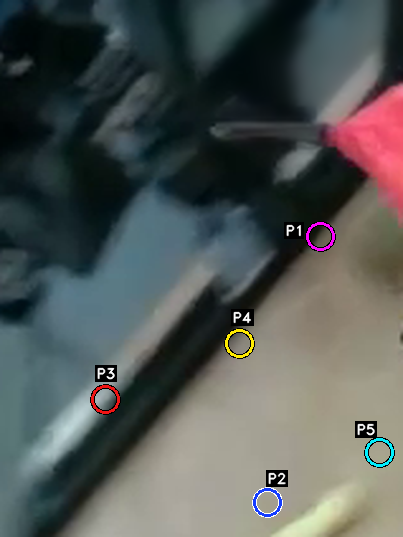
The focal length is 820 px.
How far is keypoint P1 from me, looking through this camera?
702 mm
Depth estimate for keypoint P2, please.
542 mm
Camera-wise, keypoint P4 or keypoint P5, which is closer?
keypoint P5
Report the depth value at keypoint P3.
845 mm
